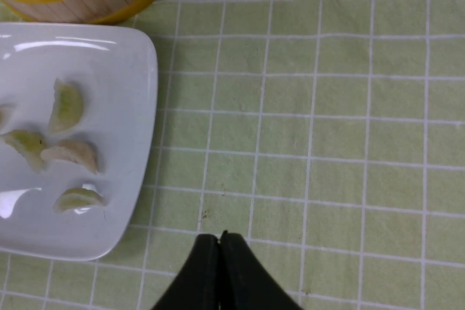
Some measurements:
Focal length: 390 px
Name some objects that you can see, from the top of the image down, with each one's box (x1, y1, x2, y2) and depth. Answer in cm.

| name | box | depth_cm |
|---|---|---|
| dumpling | [48, 79, 84, 134] | 39.7 |
| dumpling | [40, 139, 98, 174] | 38.2 |
| dumpling | [53, 188, 104, 213] | 37.8 |

